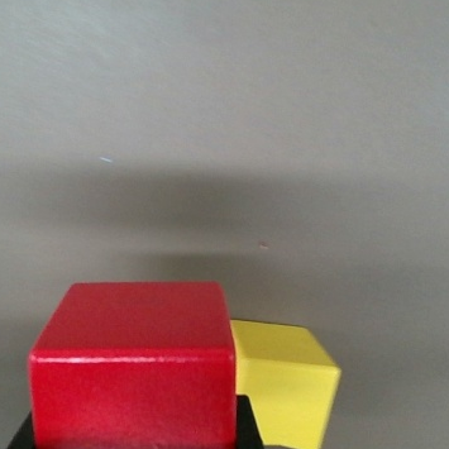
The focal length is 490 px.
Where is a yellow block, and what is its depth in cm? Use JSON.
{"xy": [287, 373], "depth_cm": 23.2}
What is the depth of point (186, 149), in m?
0.25
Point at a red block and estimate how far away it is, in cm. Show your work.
Location: (133, 361)
Endpoints: (33, 402), (234, 402)
Size in pixels = 234 - 33 = 201 px
Real size: about 5.1 cm
Distance = focal length * real size / size in pixels = 490 * 5.1 / 201 = 12.4 cm
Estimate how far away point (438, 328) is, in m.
0.29
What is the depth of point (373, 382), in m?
0.30
